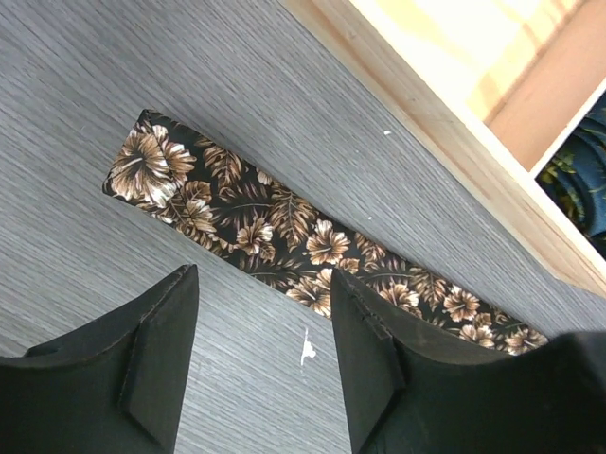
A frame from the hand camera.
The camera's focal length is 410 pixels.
- camera range gap point (397, 288) over point (46, 322) (cm): 5.1
- depth to point (250, 230) (cm): 19.8
- depth of point (569, 249) (cm): 21.4
